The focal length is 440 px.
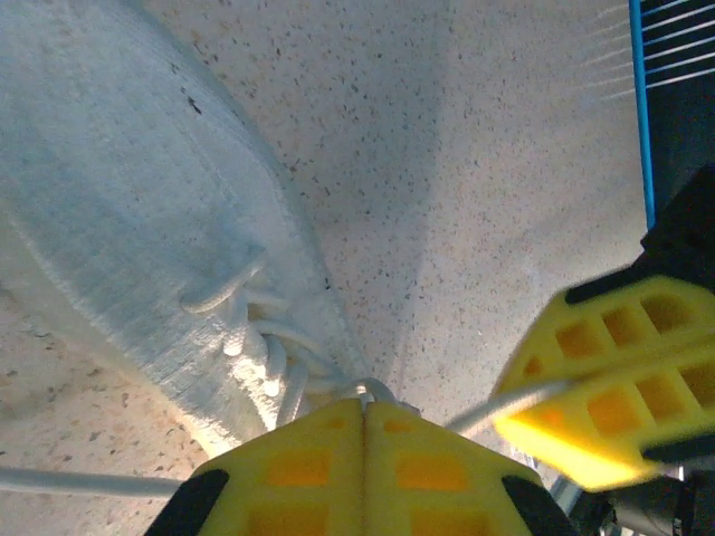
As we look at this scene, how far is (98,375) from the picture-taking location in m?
0.142

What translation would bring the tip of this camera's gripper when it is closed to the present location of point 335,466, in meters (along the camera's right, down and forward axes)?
(-0.005, -0.004, -0.027)

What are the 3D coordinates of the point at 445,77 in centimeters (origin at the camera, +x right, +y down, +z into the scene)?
(5.5, -11.8, 26.9)

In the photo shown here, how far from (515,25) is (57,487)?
0.385 meters

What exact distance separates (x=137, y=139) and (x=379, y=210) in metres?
0.129

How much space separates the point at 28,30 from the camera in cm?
10.5

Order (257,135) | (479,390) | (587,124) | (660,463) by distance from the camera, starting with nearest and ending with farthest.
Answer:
(660,463) → (257,135) → (479,390) → (587,124)

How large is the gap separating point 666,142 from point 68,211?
2.358 ft

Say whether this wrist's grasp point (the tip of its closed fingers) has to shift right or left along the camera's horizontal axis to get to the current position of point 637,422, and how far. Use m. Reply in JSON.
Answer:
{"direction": "right", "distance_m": 0.069}

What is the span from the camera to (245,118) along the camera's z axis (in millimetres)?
153

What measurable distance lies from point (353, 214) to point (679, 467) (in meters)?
0.158

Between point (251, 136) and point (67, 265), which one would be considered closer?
point (67, 265)

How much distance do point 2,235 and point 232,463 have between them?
93 millimetres

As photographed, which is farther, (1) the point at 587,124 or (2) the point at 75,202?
(1) the point at 587,124

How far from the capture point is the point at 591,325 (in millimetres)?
122

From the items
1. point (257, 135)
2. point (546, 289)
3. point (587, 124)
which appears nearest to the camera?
point (257, 135)

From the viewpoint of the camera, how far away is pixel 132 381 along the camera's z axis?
0.147 m

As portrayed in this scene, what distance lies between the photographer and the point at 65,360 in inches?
5.35

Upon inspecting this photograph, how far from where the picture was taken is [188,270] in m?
0.120

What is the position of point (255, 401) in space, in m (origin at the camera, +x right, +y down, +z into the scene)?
(-0.031, 0.041, 0.133)

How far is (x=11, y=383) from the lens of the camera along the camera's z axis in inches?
4.99

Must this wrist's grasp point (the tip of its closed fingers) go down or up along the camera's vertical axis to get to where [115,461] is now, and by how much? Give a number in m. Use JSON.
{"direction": "down", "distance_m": 0.032}

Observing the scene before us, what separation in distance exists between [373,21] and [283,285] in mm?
159

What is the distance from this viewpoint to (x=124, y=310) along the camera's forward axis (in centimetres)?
11.3

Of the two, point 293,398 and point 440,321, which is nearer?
point 293,398

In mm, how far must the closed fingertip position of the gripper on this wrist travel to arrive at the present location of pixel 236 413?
52

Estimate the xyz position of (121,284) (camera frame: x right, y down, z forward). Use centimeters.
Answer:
(-6.0, 0.4, 11.0)
